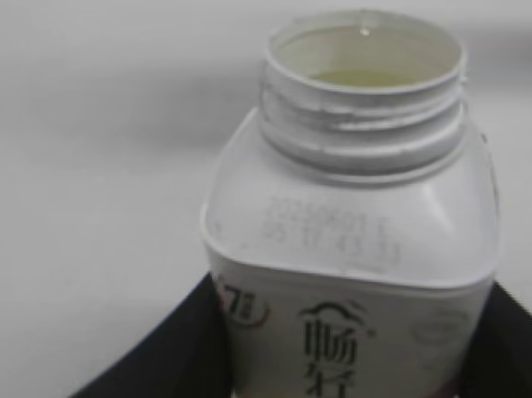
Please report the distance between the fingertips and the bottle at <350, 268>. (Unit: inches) 1.5
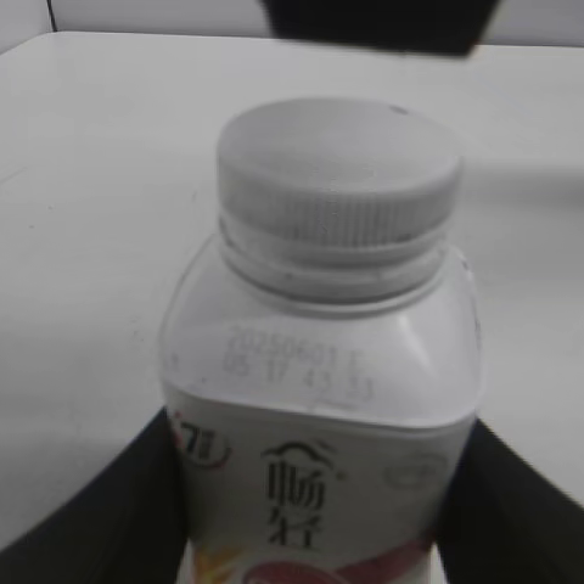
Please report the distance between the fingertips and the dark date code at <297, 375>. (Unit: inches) 1.5
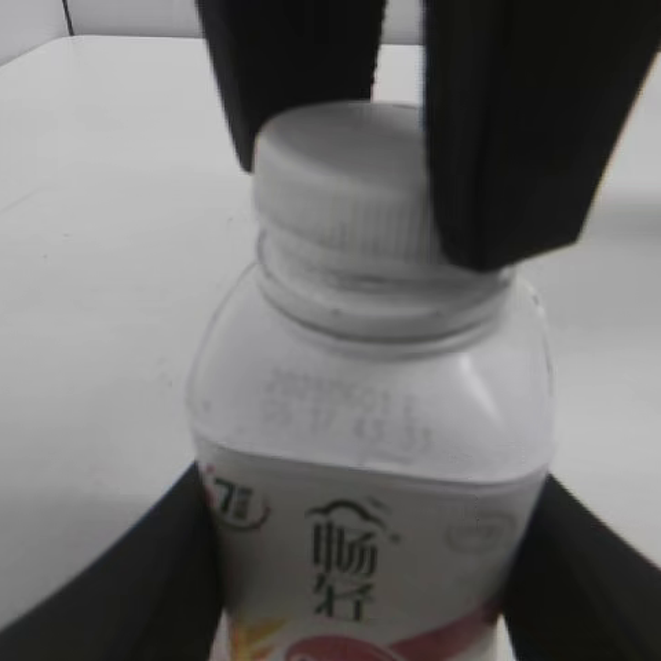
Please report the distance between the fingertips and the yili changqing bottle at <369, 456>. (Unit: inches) 1.4
